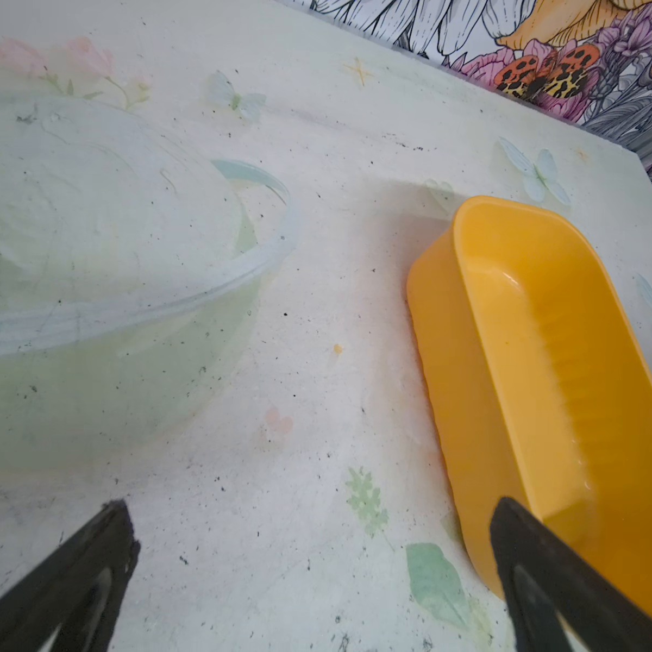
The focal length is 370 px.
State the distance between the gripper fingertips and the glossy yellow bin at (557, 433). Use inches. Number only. 11.3
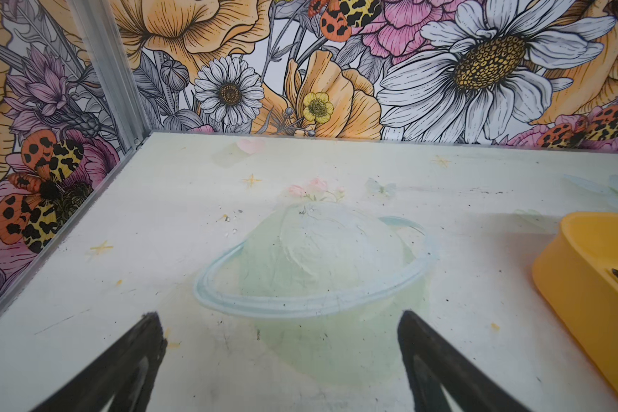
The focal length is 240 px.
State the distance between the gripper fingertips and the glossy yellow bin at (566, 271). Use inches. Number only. 11.3
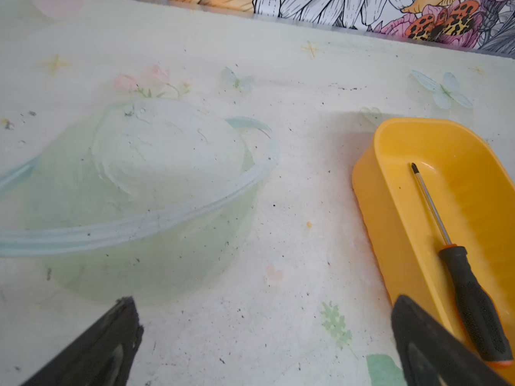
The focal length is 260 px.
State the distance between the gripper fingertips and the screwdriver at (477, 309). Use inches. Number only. 10.4
